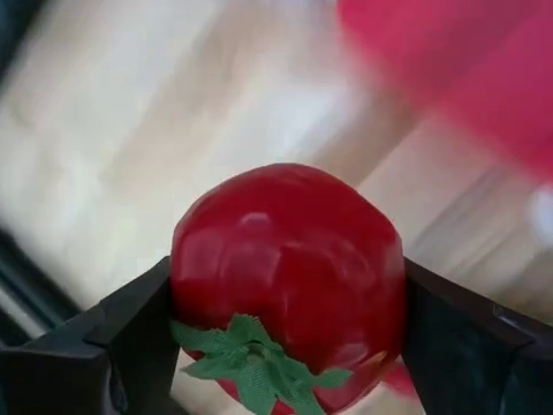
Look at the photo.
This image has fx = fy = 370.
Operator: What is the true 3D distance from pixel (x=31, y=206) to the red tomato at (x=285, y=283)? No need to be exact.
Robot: 26 cm or so.
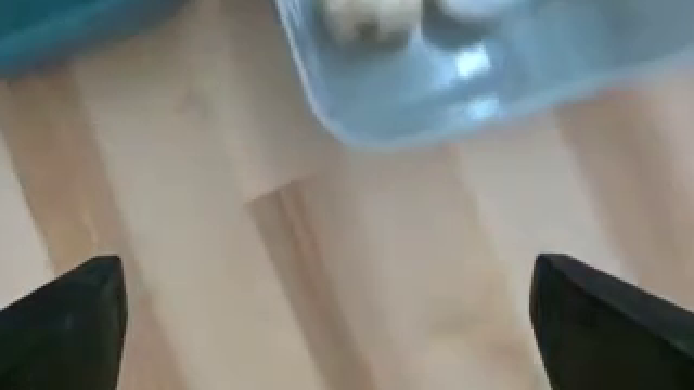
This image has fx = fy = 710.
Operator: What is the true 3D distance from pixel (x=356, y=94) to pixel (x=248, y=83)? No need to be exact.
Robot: 5 cm or so.
